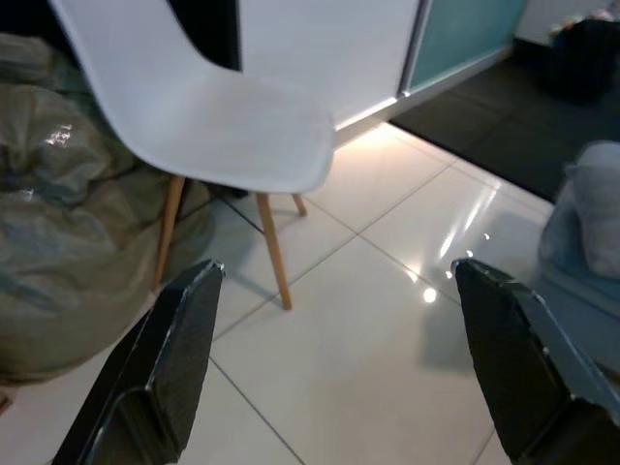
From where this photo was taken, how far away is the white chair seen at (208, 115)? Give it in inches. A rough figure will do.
About 34 inches
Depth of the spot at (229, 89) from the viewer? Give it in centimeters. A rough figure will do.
About 94 centimeters
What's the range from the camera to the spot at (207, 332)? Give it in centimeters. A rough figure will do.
About 10 centimeters
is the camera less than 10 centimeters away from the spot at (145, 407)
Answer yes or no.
Yes
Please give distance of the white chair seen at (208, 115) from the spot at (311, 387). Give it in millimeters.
About 651 millimeters
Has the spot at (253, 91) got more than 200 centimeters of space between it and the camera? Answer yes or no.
No
